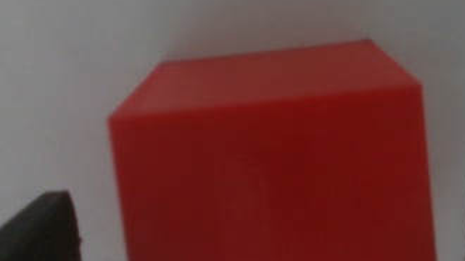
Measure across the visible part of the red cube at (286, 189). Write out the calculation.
Physical size ≈ 5.3 cm
Endpoints: (121, 204), (428, 178)
Size in pixels = √((428 - 121)² + (204 - 178)²) = 308 px
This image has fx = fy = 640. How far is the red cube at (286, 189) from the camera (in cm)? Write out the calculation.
Depth = focal length · physical size / size in pixels = 640 · 5.3 / 308 = 11.0 cm
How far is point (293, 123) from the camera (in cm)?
10.6
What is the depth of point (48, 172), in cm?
16.2
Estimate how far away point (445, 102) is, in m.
0.16
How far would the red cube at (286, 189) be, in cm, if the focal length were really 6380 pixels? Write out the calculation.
Depth = focal length · physical size / size in pixels = 6380 · 5.3 / 308 = 109.8 cm
